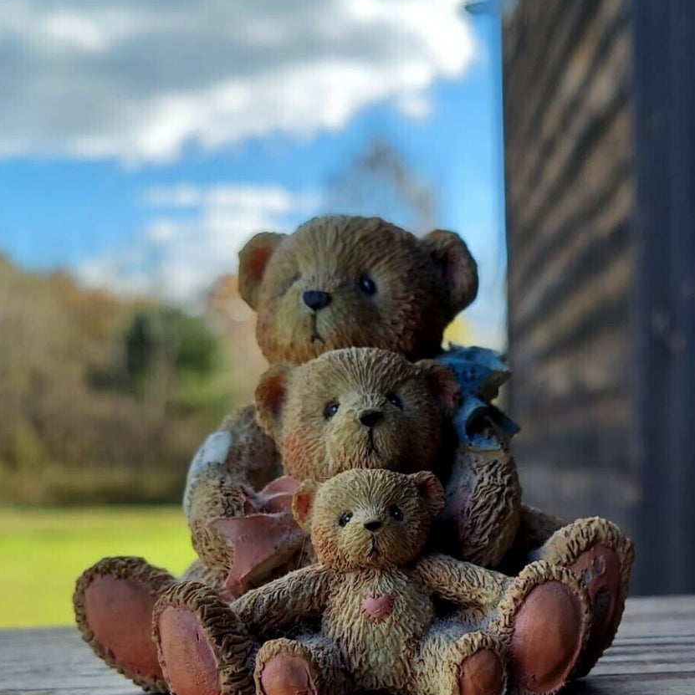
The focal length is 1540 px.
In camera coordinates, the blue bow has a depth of 24.3 cm.
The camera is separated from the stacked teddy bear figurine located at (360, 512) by 21.7 cm.
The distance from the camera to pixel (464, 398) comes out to 23.5 cm.
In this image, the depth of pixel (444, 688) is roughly 21.6 cm.
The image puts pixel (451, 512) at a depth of 22.9 cm.
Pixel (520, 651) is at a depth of 21.5 cm.
